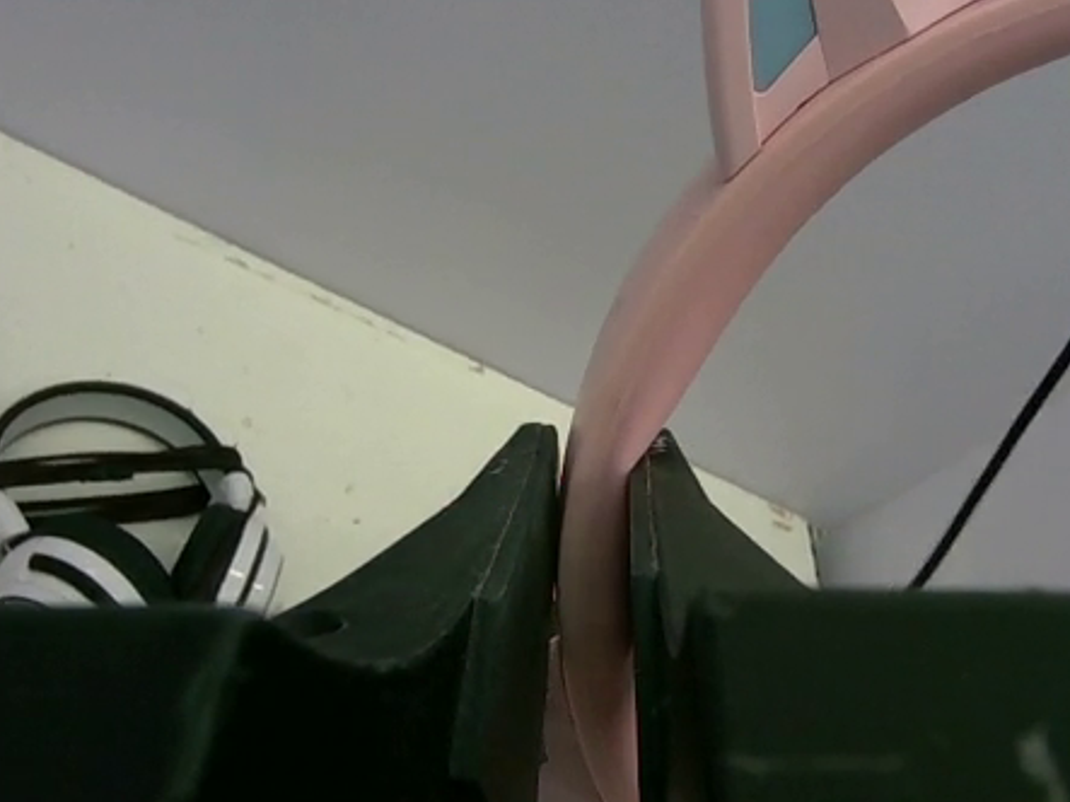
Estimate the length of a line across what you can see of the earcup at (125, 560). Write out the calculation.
Physical size ≈ 6.9 cm
Endpoints: (58, 519), (171, 588)
Size in pixels = √((171 - 58)² + (588 - 519)²) = 132 px
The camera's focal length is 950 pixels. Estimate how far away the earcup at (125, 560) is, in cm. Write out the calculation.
Distance = focal length × physical size / size in pixels = 950 × 6.9 / 132 = 49.7 cm
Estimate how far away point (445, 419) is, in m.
0.818
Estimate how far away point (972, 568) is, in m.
0.944
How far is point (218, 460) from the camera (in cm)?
59.9
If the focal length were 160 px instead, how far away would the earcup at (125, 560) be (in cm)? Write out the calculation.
Distance = focal length × physical size / size in pixels = 160 × 6.9 / 132 = 8.4 cm
